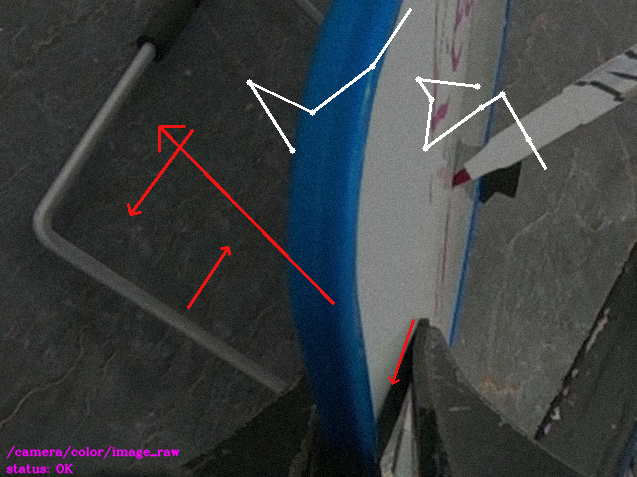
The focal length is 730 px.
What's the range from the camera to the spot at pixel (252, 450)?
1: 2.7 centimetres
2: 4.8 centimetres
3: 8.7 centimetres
3
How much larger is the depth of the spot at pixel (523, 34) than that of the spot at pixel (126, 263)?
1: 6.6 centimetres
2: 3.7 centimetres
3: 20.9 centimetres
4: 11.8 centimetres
3
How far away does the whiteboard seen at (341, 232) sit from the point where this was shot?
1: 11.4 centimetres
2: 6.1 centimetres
2
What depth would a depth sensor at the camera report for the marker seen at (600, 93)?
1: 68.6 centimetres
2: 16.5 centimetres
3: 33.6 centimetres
2
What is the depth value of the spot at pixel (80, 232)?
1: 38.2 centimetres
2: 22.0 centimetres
2
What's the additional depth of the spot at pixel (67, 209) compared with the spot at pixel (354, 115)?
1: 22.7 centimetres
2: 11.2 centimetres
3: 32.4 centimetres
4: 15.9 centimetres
4
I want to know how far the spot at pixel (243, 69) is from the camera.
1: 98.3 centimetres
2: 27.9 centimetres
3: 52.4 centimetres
2
